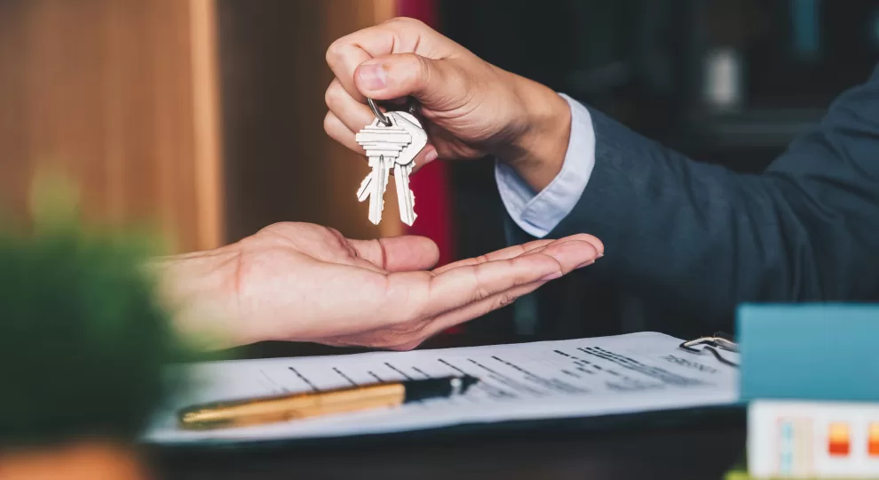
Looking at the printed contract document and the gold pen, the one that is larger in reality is the printed contract document.
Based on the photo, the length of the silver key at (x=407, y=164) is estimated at two inches.
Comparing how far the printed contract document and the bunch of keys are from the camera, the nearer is the printed contract document.
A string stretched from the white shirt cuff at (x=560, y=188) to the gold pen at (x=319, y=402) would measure thirteen inches.
